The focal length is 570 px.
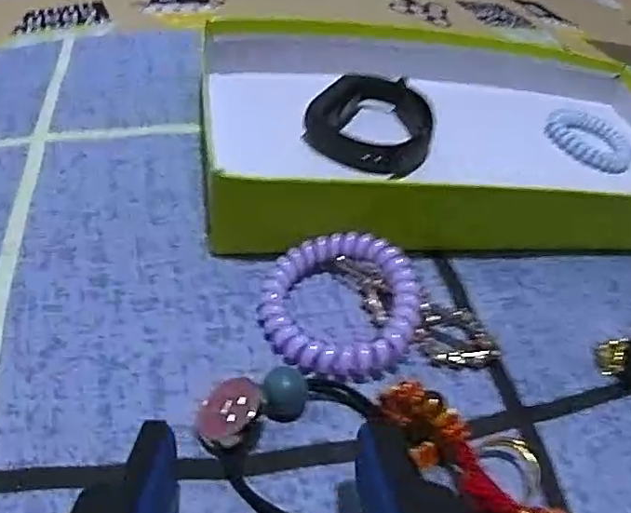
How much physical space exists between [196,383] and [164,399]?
0.011 meters

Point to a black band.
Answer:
[369,124]

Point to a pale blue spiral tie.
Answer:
(588,138)

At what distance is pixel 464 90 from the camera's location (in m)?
0.326

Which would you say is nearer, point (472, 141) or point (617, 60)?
point (472, 141)

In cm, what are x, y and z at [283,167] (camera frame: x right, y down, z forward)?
(-1.3, -3.8, 24.0)

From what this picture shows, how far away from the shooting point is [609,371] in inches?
7.08

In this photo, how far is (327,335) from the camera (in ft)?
0.588

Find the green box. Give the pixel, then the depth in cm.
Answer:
(458, 217), 20.2 cm

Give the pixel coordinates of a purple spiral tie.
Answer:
(339, 303)

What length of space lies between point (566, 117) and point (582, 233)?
120mm

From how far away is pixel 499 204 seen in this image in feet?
0.659

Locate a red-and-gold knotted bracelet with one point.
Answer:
(458, 450)

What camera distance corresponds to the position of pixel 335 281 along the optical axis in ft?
0.645

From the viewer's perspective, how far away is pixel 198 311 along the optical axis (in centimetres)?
17.9

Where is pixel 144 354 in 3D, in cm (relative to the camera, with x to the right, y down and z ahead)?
(-5.1, 2.9, 16.3)

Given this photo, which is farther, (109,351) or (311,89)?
(311,89)

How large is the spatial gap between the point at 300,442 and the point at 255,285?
0.061 metres

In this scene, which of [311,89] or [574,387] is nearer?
[574,387]

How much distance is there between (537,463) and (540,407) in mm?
21

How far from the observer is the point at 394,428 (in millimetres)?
114

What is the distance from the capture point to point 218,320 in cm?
17.7

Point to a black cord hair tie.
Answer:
(248, 422)
